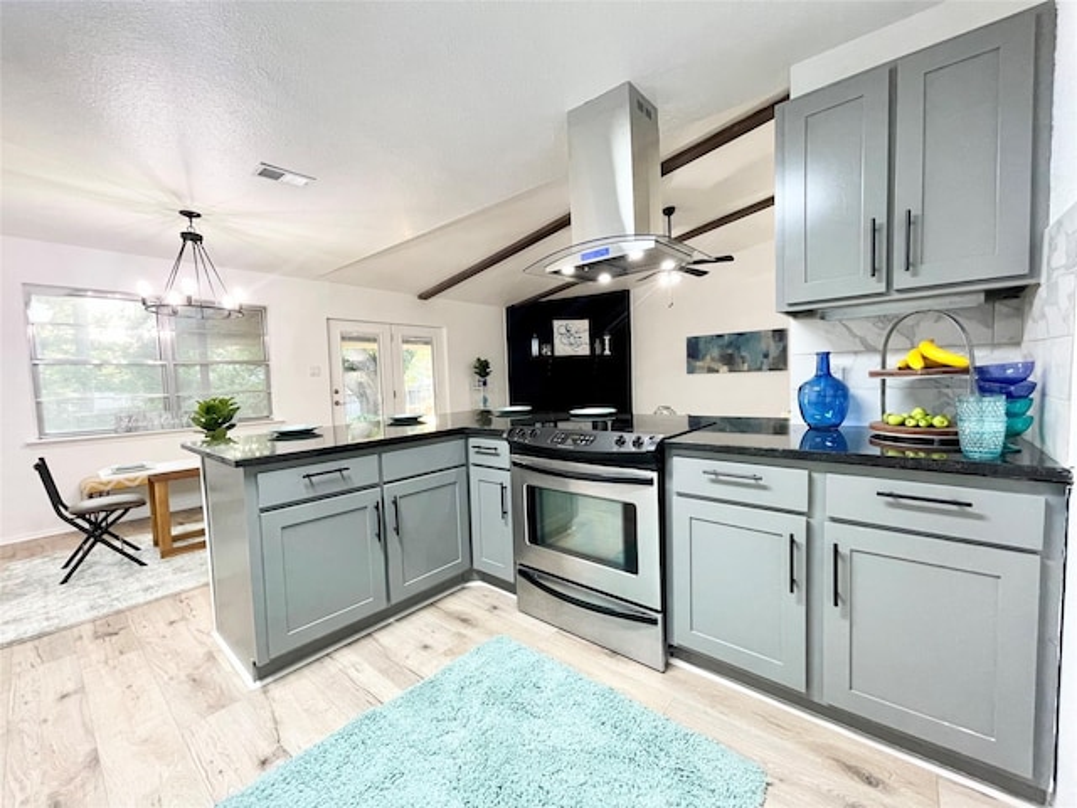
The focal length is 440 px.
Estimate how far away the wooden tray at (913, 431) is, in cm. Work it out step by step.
Edges: (868, 427), (957, 433)
True span ~ 29.4 cm
Span in the image = sqrt((957 - 868)**2 + (433 - 427)**2) = 89 px
Depth = focal length * true span / span in the image = 440 * 29.4 / 89 = 145.3 cm
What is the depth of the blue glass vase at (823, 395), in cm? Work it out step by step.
Edges: (823, 351), (823, 430)
True span ~ 33.4 cm
Span in the image = 430 - 351 = 79 px
Depth = focal length * true span / span in the image = 440 * 33.4 / 79 = 186.0 cm
